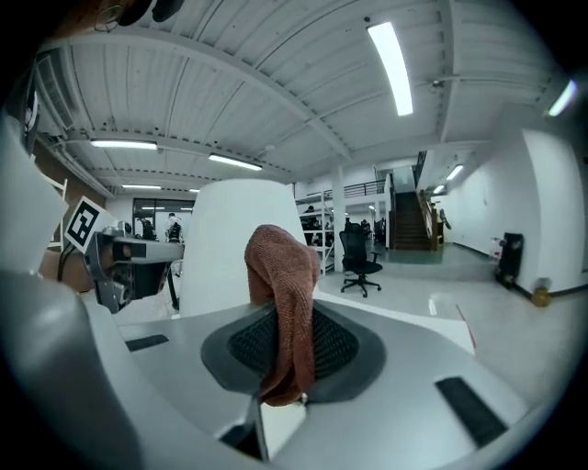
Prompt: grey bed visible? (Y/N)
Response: N.

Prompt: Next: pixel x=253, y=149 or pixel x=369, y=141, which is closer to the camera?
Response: pixel x=369, y=141

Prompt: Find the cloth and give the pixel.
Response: x=286, y=295

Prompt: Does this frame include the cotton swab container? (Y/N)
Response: N.

